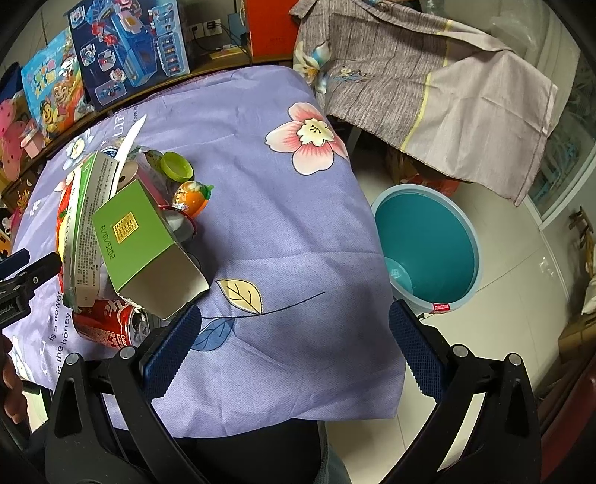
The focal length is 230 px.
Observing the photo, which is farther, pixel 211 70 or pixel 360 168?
pixel 360 168

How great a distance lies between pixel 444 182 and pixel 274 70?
0.645 meters

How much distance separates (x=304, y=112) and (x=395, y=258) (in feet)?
1.216

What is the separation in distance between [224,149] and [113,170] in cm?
18.7

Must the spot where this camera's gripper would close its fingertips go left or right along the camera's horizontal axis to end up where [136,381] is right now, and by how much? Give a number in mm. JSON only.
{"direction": "left", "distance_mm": 51}

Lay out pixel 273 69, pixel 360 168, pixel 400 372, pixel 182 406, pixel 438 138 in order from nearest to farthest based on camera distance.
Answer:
pixel 182 406 → pixel 400 372 → pixel 273 69 → pixel 438 138 → pixel 360 168

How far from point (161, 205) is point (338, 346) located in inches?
9.53

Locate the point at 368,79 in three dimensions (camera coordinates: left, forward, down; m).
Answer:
(-0.213, 0.520, -0.466)

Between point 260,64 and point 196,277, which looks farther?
point 260,64

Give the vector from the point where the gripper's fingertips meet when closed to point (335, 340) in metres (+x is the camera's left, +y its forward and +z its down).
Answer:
(-0.037, 0.064, 0.055)

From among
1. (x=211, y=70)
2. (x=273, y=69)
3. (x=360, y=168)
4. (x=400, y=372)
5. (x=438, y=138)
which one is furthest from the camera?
(x=360, y=168)

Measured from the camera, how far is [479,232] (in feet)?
2.738

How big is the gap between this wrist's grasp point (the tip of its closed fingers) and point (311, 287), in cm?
9.0

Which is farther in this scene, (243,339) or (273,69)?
(273,69)

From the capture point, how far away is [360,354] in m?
0.186

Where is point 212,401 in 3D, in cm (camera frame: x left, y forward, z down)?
(7.5, 16.1, 14.7)

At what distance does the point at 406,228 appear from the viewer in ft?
1.473

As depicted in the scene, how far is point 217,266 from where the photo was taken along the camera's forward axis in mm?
232

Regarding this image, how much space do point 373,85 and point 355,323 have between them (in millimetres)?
604

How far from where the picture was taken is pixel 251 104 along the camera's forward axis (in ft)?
1.268

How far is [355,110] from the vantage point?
0.492 m

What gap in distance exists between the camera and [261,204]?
271 millimetres

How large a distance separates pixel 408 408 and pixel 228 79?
105.4 cm

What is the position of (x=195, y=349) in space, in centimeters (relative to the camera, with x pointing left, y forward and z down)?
(9.4, 18.6, 10.5)

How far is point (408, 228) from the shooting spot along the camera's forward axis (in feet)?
1.463

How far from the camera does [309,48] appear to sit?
537 mm

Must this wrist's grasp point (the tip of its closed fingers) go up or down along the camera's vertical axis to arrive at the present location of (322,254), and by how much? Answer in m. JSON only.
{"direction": "up", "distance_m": 0.021}
